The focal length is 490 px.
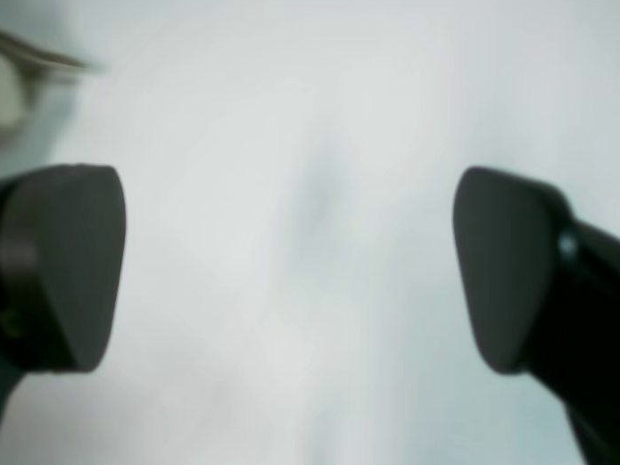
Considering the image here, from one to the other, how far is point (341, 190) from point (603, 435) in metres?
0.296

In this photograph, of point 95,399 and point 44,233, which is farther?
point 95,399

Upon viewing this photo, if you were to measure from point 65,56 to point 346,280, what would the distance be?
34.6cm

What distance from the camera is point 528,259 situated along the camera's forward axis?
0.076 meters

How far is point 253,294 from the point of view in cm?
33.2

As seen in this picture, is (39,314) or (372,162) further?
(372,162)

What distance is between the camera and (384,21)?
42.1cm

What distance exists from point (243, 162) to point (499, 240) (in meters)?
0.308

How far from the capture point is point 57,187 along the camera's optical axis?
0.073 m

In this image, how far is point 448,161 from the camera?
357 millimetres

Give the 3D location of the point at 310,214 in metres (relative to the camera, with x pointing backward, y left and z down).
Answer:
(-0.351, 0.000, -0.013)

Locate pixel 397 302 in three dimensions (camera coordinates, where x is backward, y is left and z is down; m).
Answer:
(-0.319, -0.056, 0.045)

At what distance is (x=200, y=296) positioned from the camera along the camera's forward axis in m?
0.335

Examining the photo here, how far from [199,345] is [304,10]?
0.307 meters

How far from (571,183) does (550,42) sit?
0.422 ft

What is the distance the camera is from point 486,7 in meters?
0.415

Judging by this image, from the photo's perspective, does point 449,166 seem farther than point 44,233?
Yes

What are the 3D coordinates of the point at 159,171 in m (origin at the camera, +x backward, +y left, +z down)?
(-0.382, 0.120, -0.048)

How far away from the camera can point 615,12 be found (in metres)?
0.399

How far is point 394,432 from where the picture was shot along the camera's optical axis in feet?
0.947

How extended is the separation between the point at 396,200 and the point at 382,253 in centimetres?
4.1
